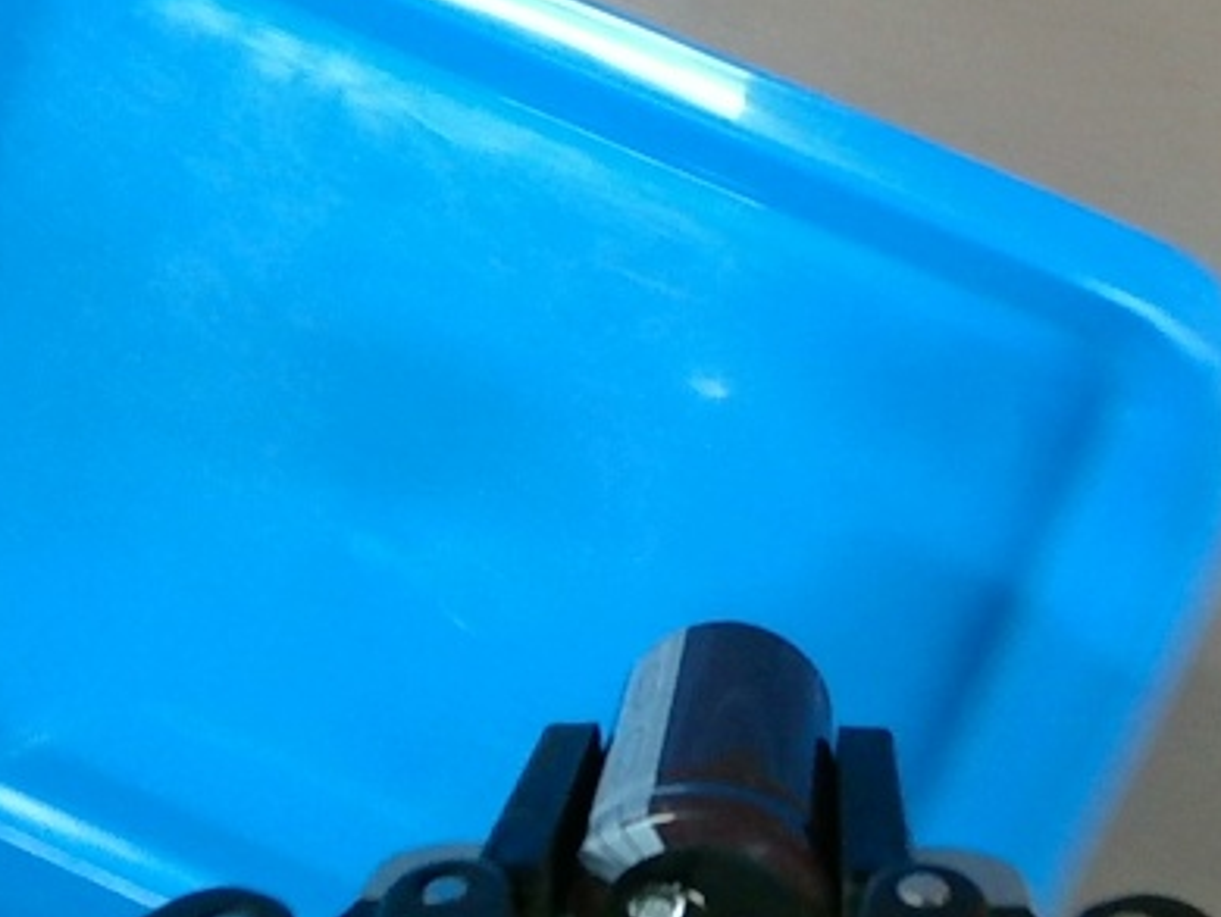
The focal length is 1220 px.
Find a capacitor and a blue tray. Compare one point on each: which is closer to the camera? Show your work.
Capacitor: pixel (705, 915), depth ≈ 12.1 cm
Blue tray: pixel (317, 336), depth ≈ 27.2 cm
Depths: 12.1 < 27.2
Answer: capacitor
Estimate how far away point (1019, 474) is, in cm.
26.3
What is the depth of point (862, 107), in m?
0.26
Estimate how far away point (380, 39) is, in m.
0.26
